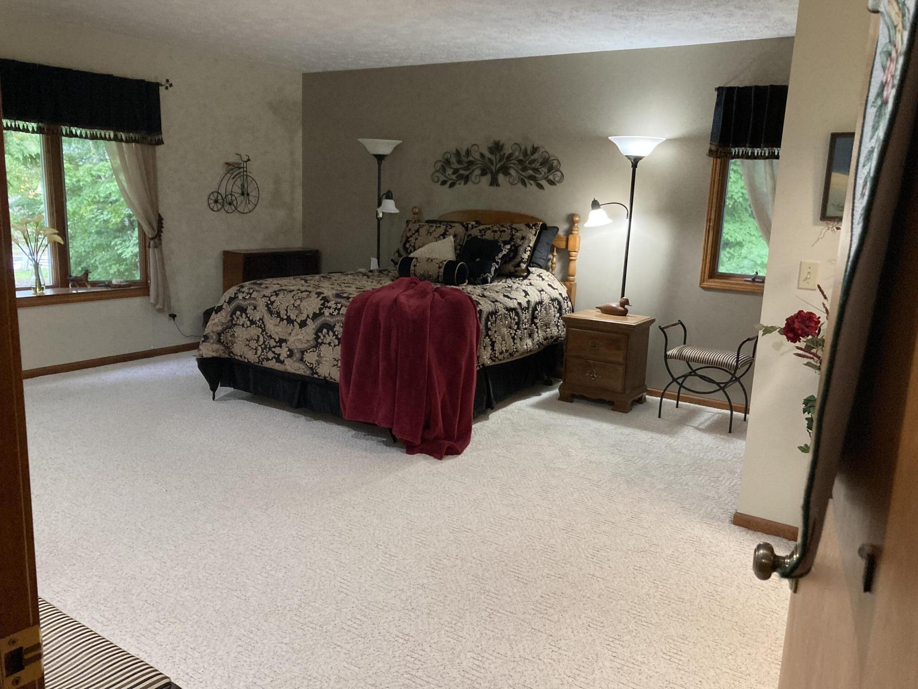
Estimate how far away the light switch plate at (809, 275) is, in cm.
299.5
